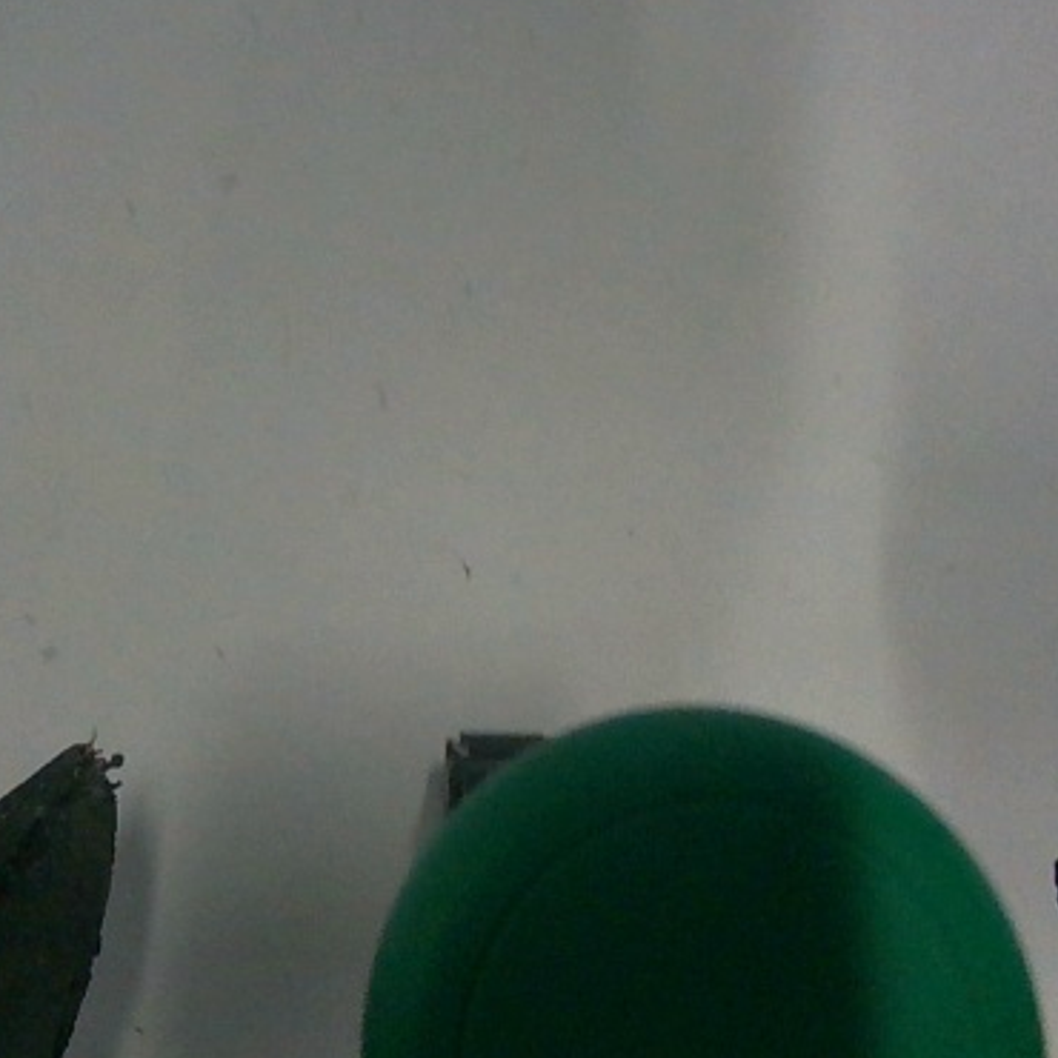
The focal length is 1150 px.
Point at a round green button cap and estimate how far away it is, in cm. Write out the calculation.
Position in the image: (687, 959)
Edges: (378, 952), (1019, 952)
Size in the image = 1019 - 378 = 641 px
Actual size ≈ 4.0 cm
Distance = focal length · actual size / size in the image = 1150 · 4.0 / 641 = 7.2 cm
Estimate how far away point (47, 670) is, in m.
0.132
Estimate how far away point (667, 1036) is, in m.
0.066
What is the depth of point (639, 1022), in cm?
6.6
